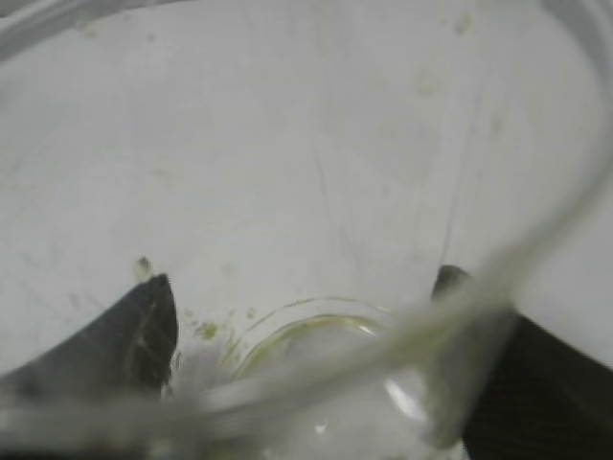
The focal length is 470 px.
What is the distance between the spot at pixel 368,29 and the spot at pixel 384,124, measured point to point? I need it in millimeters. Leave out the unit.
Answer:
83
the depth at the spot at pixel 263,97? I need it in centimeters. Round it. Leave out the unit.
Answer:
21
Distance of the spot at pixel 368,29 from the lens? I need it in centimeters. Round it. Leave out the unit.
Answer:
24
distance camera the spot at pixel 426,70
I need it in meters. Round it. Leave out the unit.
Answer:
0.21
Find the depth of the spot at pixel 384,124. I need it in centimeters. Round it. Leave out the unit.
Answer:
19
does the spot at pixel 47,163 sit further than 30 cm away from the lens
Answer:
No.
